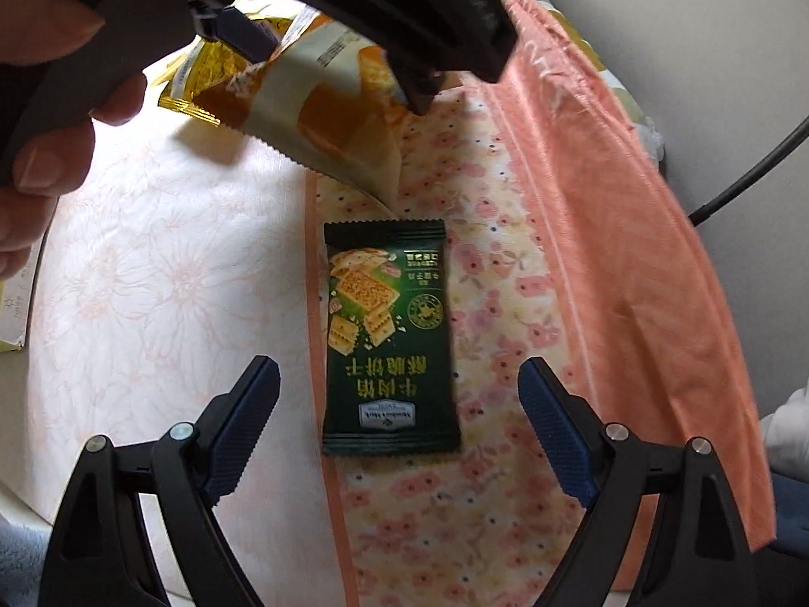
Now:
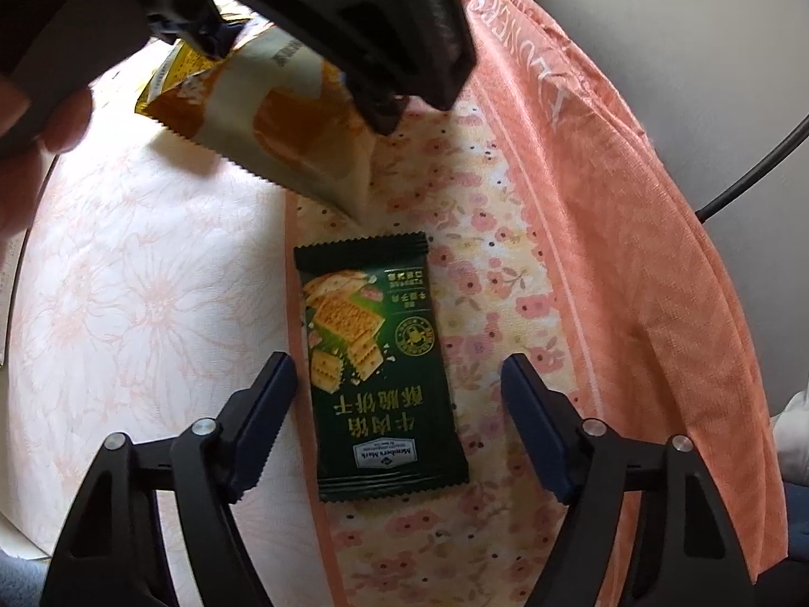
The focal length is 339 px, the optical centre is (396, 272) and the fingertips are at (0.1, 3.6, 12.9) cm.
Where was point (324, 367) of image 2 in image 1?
[341, 331]
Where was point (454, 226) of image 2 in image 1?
[460, 213]
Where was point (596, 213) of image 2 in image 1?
[588, 201]
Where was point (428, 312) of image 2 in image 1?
[439, 291]
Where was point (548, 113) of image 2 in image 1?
[548, 109]
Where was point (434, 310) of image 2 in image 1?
[444, 289]
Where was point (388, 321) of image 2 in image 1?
[403, 296]
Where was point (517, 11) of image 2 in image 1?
[522, 12]
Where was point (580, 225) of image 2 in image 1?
[575, 213]
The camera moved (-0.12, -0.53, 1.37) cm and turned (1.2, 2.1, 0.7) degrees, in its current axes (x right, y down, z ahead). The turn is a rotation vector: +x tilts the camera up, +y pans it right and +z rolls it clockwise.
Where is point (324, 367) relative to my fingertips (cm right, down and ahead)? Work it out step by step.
Match in image 1: (341, 331)
Lens distortion: too large to triangulate
Estimated depth: about 11.1 cm
Right of the camera: about -2.5 cm
Down from the camera: about 3.2 cm
Offset = (right, down, depth) - fingertips = (-2.5, 3.2, 11.1) - (0.1, 3.6, 12.9) = (-2.6, -0.4, -1.8) cm
Would closing now pinch that exact spot? maybe
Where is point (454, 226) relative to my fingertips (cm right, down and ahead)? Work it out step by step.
Match in image 1: (460, 213)
Lens distortion: small
With the camera's turn undone = (460, 213) rotated by (-1.2, -2.1, -0.7) degrees = (446, 220)
Shift in x = 446 - 454 = -8 px, too small to triangulate
Estimated depth: about 13.8 cm
Right of the camera = (x - centre x) * depth / focal length = (454 - 396) * 13.8 / 339 = 2.4 cm
Down from the camera = (y - centre y) * depth / focal length = (226 - 272) * 13.8 / 339 = -1.9 cm
Offset = (right, down, depth) - fingertips = (2.4, -1.9, 13.8) - (0.1, 3.6, 12.9) = (2.3, -5.5, 0.9) cm
Would closing now pinch that exact spot? no
